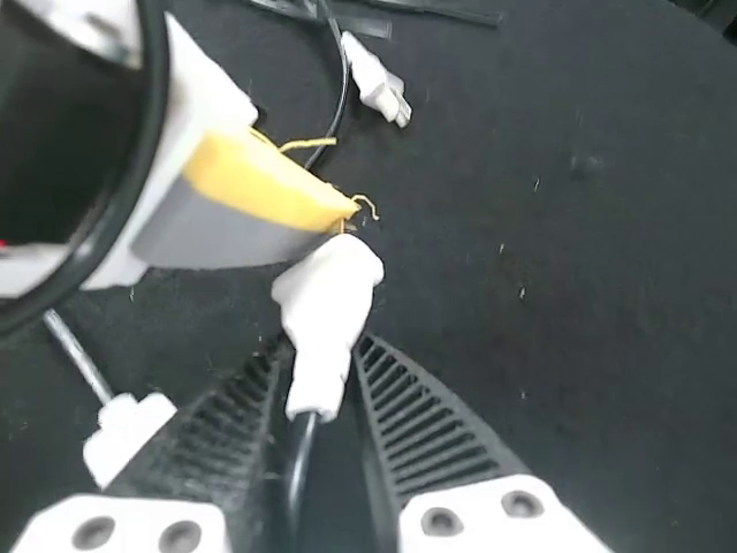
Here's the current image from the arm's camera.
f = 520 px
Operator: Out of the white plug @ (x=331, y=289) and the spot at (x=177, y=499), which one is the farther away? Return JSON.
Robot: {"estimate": "white plug @ (x=331, y=289)"}
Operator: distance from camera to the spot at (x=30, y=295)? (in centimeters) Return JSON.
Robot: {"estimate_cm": 7}
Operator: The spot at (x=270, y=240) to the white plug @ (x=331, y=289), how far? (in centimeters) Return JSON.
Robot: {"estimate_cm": 2}
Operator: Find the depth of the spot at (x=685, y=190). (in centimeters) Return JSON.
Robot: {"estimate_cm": 27}
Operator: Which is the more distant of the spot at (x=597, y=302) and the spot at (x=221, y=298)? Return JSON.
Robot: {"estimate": "spot at (x=597, y=302)"}
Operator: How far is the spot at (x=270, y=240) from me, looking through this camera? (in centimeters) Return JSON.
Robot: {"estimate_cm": 10}
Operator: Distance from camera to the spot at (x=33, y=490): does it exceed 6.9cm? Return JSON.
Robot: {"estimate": true}
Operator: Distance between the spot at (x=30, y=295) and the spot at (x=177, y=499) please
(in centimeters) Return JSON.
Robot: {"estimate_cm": 4}
